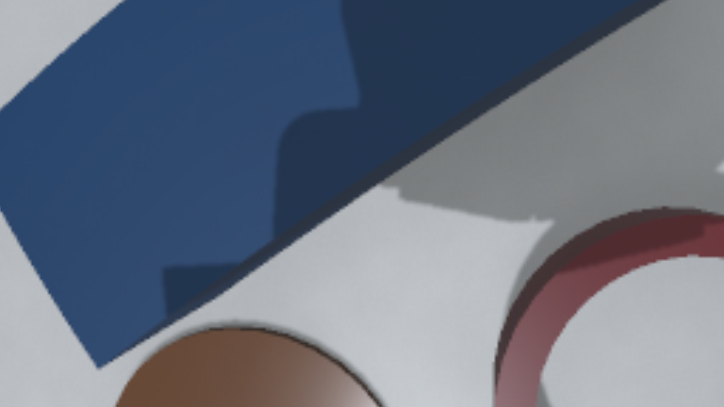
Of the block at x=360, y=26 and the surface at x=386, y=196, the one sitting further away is the surface at x=386, y=196.
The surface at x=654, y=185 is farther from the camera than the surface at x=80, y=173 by 5.3 centimetres.
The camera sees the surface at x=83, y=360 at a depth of 21.5 centimetres.
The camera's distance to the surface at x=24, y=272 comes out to 21.6 centimetres.
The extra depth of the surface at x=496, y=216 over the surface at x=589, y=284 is 2.6 centimetres.
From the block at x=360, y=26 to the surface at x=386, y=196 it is 7.9 centimetres.
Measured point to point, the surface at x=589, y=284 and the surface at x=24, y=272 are 16.2 centimetres apart.
